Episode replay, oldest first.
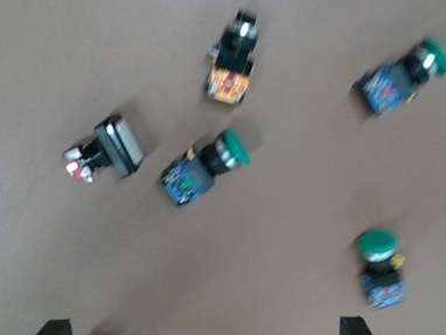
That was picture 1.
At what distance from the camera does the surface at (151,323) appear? roughly 0.477 metres
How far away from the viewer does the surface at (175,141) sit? roughly 0.423 metres
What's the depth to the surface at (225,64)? roughly 0.381 metres
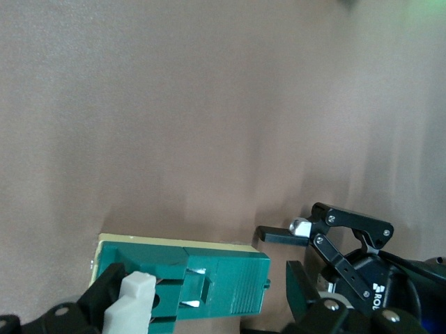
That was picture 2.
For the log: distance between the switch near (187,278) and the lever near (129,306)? roughly 0.056 metres
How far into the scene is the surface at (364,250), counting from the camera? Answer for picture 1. roughly 0.458 metres
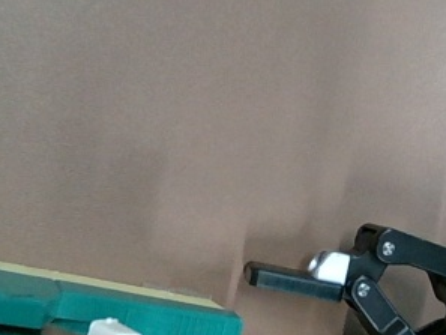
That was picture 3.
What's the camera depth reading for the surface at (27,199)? roughly 0.209 metres
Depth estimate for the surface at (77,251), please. roughly 0.217 metres
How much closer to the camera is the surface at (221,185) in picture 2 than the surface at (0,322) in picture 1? 0.243 metres
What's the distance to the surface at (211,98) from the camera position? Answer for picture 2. roughly 0.206 metres
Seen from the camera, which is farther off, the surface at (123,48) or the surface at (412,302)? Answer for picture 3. the surface at (412,302)
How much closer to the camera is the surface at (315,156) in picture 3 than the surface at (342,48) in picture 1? 0.153 metres
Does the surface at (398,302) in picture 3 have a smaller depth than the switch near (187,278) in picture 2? no
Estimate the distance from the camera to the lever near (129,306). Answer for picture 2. roughly 0.116 metres
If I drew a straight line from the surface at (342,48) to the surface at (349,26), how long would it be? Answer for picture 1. roughly 0.021 metres
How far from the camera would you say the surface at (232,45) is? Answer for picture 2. roughly 0.210 metres
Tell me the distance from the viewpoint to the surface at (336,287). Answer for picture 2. roughly 0.233 metres
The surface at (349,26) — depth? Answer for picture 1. roughly 0.408 metres
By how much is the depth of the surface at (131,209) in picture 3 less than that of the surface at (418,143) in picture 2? 0.106 metres
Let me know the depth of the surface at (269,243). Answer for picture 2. roughly 0.242 metres
